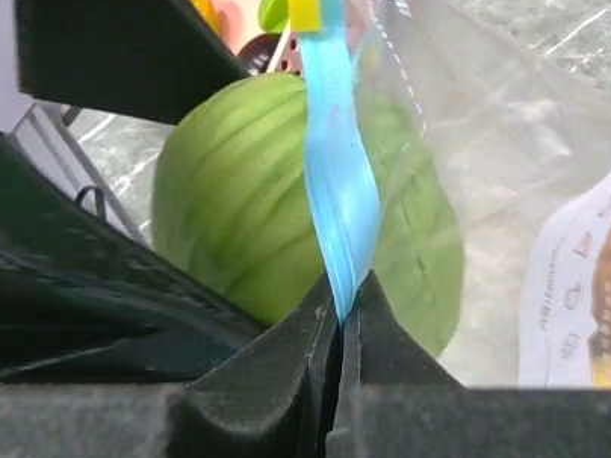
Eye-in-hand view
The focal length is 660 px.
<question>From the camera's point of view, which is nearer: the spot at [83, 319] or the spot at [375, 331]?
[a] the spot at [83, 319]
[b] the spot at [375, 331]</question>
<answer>[b]</answer>
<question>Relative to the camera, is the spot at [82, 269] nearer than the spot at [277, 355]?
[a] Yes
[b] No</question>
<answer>[b]</answer>
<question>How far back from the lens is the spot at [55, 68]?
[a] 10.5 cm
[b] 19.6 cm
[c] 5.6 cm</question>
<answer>[b]</answer>
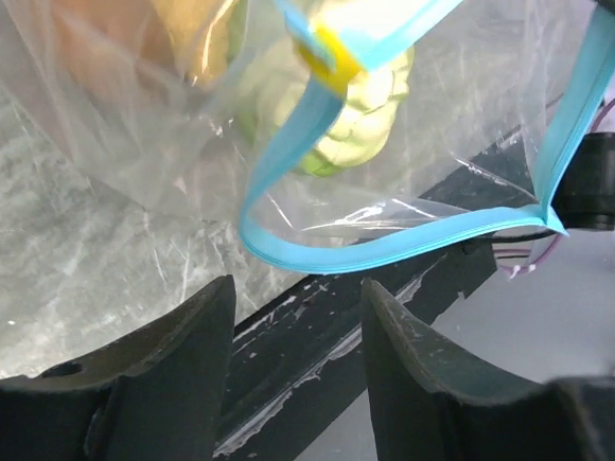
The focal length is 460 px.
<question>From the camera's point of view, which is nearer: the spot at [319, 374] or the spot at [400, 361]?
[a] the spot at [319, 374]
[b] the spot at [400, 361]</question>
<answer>[b]</answer>
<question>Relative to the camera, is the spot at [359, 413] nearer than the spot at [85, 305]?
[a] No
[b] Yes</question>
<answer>[a]</answer>
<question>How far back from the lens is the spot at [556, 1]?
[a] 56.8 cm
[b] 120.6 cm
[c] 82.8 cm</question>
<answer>[a]</answer>
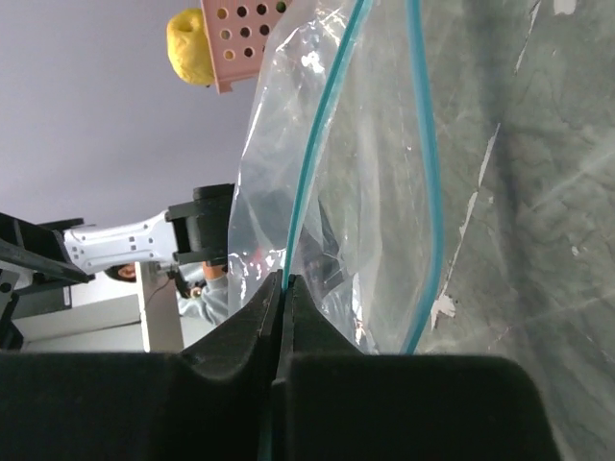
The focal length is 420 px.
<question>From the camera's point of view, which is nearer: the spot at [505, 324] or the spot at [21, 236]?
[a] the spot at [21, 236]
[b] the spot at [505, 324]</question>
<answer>[b]</answer>
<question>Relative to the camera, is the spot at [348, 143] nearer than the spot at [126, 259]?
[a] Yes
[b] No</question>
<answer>[a]</answer>
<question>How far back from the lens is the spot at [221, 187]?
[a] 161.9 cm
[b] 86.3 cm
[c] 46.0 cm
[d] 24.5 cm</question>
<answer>[c]</answer>
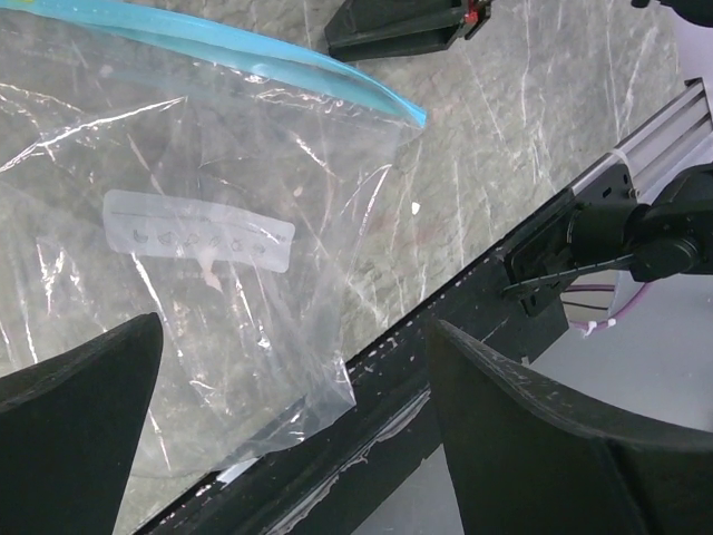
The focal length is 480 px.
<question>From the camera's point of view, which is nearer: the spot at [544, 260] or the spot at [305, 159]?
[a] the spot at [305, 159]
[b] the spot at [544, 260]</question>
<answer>[a]</answer>
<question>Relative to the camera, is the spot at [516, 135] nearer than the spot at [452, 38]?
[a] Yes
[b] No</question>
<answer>[b]</answer>
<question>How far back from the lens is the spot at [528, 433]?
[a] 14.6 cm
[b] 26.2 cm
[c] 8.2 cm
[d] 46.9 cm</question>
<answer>[c]</answer>
